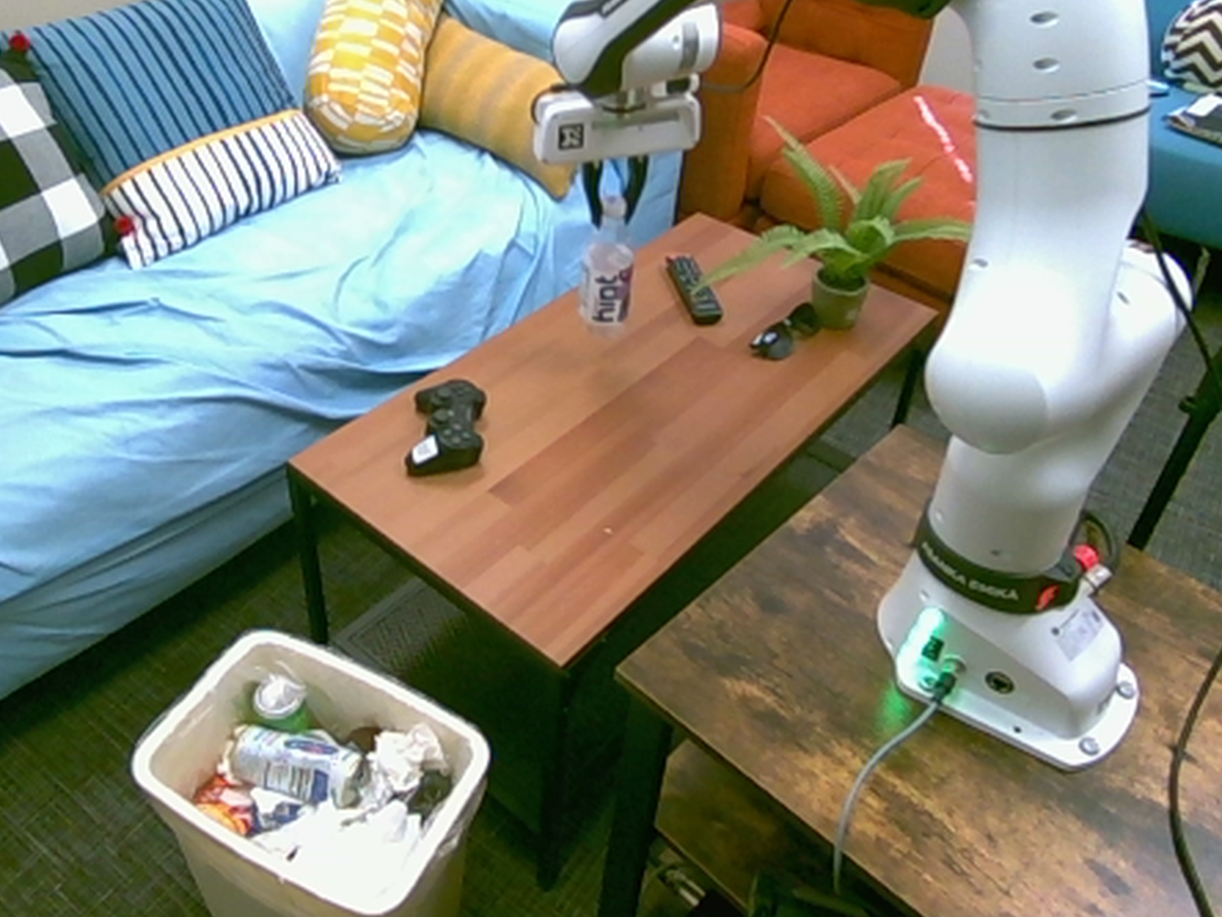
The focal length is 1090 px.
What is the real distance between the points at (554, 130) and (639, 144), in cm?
11.0
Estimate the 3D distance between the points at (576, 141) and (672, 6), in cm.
31.5
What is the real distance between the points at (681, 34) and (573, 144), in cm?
21.4
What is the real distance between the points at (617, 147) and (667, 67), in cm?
18.7
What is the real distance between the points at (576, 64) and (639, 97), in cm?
16.9
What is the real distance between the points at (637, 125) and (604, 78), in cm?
21.0
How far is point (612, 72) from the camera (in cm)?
106.6
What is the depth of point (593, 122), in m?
1.26
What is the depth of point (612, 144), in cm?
127.8
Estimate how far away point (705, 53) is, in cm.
111.7
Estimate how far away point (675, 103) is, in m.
1.27
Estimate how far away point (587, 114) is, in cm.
124.7
